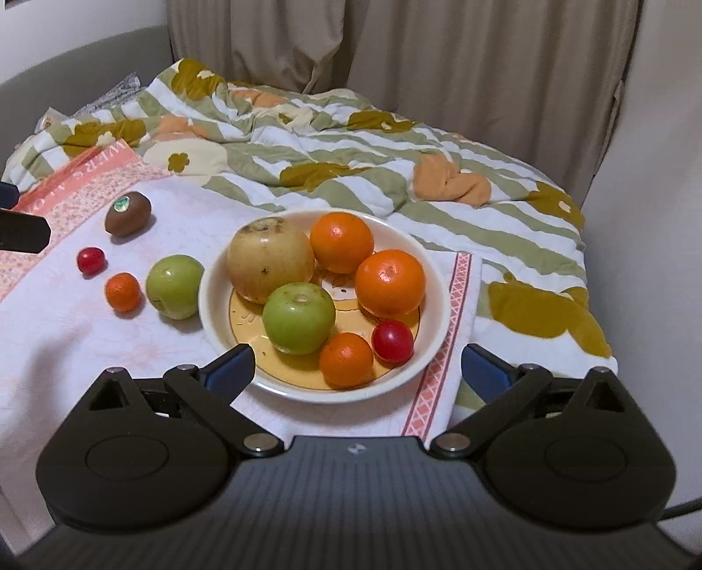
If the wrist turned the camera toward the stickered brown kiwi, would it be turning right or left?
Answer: Left
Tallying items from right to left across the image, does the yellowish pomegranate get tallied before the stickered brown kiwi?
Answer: Yes
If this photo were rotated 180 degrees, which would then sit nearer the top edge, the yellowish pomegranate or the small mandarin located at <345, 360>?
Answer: The small mandarin
